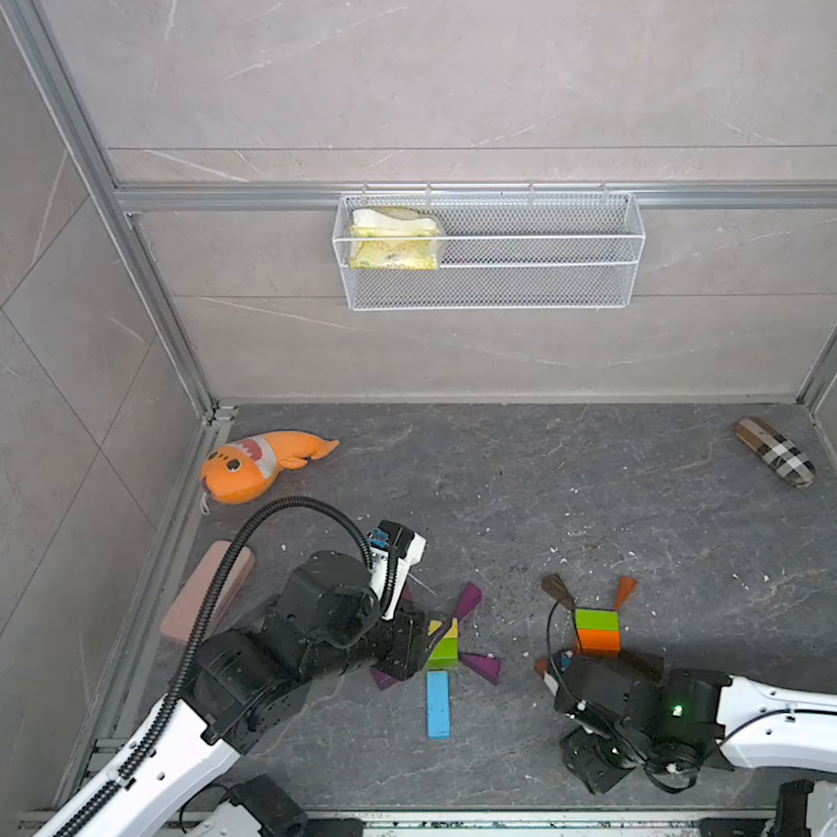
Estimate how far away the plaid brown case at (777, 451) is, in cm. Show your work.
Actual span ≈ 16.6 cm
Opposite edges: (741, 418), (813, 484)
Apparent span = √((813 - 741)² + (484 - 418)²) = 98 px
Focal length ≈ 630 px
Depth = focal length · actual span / apparent span = 630 · 16.6 / 98 = 106.7 cm
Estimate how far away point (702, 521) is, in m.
1.063
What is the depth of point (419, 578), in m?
0.985
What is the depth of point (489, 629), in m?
0.936
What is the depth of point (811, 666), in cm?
90.2
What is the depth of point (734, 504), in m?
1.084
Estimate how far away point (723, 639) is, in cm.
92.5
